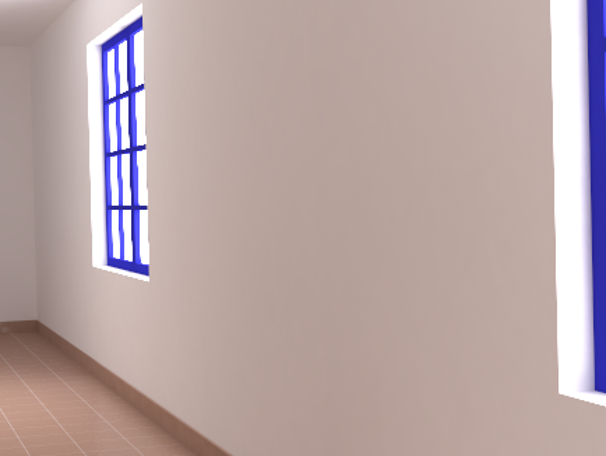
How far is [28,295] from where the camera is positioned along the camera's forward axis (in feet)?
35.4

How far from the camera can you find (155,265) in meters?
6.21

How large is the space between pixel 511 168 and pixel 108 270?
5000 mm

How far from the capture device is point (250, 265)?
4.65 meters

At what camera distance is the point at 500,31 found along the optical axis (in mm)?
2786

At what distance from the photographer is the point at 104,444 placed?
5.74 meters

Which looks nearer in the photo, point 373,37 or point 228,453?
point 373,37

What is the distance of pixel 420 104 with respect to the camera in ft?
10.5

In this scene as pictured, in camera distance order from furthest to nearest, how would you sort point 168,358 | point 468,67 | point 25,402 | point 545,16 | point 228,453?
1. point 25,402
2. point 168,358
3. point 228,453
4. point 468,67
5. point 545,16

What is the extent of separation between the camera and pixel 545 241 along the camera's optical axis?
8.64ft

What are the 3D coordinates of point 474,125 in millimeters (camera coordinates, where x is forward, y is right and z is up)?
(2918, 399, 240)

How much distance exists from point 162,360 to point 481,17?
362 centimetres

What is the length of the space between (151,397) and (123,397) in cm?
72

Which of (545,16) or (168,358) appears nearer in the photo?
(545,16)

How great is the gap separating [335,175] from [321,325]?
49 centimetres

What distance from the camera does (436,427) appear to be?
10.4 feet

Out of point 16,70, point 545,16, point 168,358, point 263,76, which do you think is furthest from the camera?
point 16,70

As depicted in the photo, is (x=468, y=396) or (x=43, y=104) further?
(x=43, y=104)

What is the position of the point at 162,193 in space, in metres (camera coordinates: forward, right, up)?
(6.01, -0.68, 0.17)

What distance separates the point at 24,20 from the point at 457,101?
677 cm

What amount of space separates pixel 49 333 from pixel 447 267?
736 centimetres

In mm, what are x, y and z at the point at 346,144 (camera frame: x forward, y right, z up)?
(3684, 130, 247)

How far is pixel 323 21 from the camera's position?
3842mm
